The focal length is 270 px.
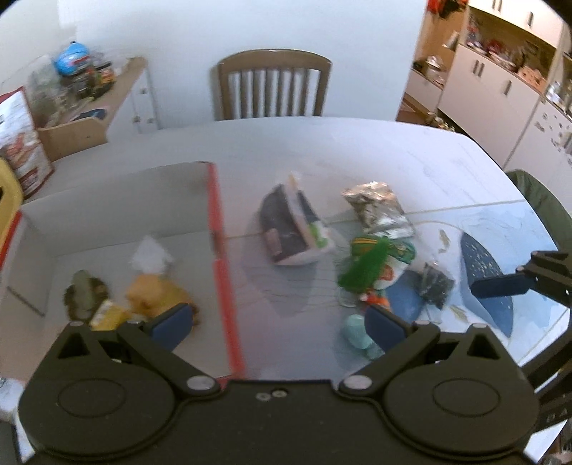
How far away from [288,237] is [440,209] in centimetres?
28.9

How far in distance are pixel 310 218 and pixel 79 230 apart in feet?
0.967

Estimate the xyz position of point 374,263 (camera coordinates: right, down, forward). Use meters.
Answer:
(0.102, 0.018, 0.286)

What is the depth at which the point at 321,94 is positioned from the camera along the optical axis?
0.888m

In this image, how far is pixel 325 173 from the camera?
0.423 m

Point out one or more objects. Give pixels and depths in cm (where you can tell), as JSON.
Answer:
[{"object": "chair", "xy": [273, 83]}, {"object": "blue speckled mat", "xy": [482, 271], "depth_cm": 33.7}, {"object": "dark pouch", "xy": [289, 229], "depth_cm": 30.4}, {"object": "worktop", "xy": [321, 150], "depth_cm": 45.8}]

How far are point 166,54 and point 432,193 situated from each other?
0.948 metres

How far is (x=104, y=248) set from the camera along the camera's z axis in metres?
0.308

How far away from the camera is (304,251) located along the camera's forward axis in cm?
29.2

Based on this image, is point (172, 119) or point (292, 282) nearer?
point (292, 282)

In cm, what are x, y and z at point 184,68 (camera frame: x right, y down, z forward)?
(-36.0, -65.9, 77.1)

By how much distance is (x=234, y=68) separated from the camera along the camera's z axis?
0.762 metres

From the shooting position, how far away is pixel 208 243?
0.319 meters

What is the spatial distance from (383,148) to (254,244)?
13.40 inches

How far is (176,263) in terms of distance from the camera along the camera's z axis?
30.7 centimetres

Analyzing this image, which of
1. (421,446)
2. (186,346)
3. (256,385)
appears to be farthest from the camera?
(186,346)

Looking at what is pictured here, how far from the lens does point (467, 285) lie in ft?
1.055

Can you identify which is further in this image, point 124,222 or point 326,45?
point 326,45
